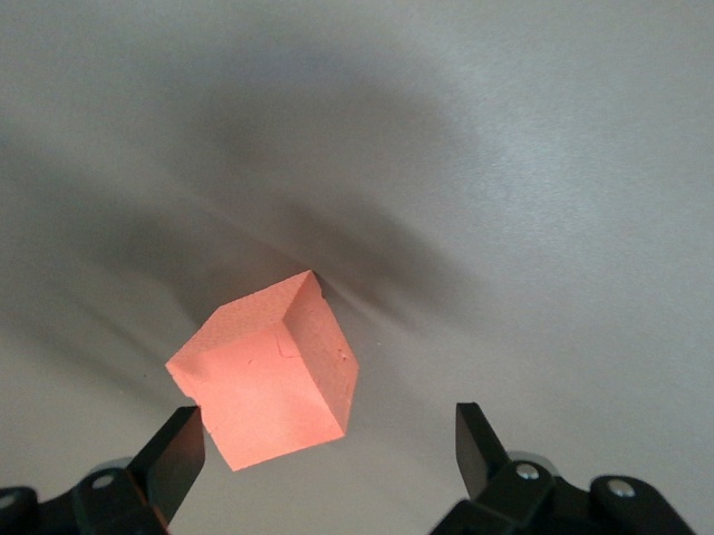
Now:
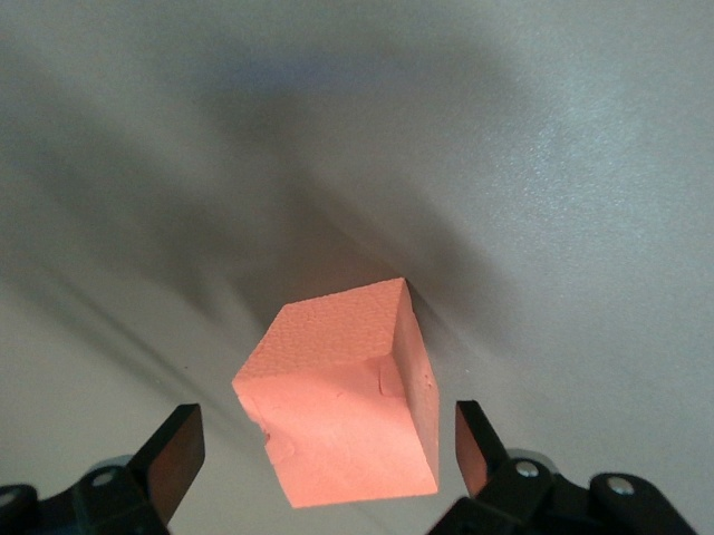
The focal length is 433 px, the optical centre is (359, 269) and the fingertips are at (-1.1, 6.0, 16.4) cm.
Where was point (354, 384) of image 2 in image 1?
[260, 351]
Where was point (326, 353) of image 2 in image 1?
[238, 331]
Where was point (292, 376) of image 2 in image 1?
[212, 352]
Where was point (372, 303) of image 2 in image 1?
[281, 292]
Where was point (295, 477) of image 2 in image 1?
[230, 442]
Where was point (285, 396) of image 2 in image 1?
[209, 370]
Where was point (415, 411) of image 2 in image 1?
[316, 371]
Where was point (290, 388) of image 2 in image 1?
[212, 362]
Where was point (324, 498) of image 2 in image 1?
[256, 458]
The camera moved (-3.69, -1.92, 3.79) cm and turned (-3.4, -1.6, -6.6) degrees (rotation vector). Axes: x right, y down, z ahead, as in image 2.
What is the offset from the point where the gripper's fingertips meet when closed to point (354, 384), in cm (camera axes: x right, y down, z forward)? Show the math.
Match in image 1: (260, 351)
Lens distortion: small
With the camera's turn undone = (260, 351) rotated by (3.4, 1.6, 6.6) degrees = (266, 313)
Disparity in x = 266 - 354 = -88 px
Pixels from centre = 266 - 359 = -93 px
Depth = (focal length * move right - pixels from centre * move ahead) / disparity = (433 * (-3.69) - (-93) * 3.79) / (-88) = (-1597.77 - (-352.47)) / (-88) = -1245.3 / (-88) = 14.2 cm
Right of the camera = (x - centre x) * depth / focal length = (354 - 359) * 14.2 / 433 = -0.2 cm
Down from the camera = (y - centre y) * depth / focal length = (384 - 269) * 14.2 / 433 = 3.8 cm
From the fingertips = (right, down, depth) - fingertips = (-0.2, 3.8, 14.2) - (-1.1, 6.0, 16.4) = (0.9, -2.2, -2.2) cm
Would the fingertips close on that exact spot? no
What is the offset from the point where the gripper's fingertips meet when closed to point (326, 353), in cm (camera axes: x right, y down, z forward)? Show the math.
Match in image 1: (238, 331)
Lens distortion: small
With the camera's turn undone = (238, 331) rotated by (3.4, 1.6, 6.6) degrees = (247, 291)
Disparity in x = 247 - 326 = -79 px
Pixels from centre = 247 - 359 = -112 px
Depth = (focal length * move right - pixels from centre * move ahead) / disparity = (433 * (-3.69) - (-112) * 3.79) / (-79) = (-1597.77 - (-424.48)) / (-79) = -1173.29 / (-79) = 14.9 cm
Right of the camera = (x - centre x) * depth / focal length = (326 - 359) * 14.9 / 433 = -1.1 cm
Down from the camera = (y - centre y) * depth / focal length = (353 - 269) * 14.9 / 433 = 2.9 cm
From the fingertips = (right, down, depth) - fingertips = (-1.1, 2.9, 14.9) - (-1.1, 6.0, 16.4) = (0.0, -3.1, -1.5) cm
Would the fingertips close on that exact spot? no
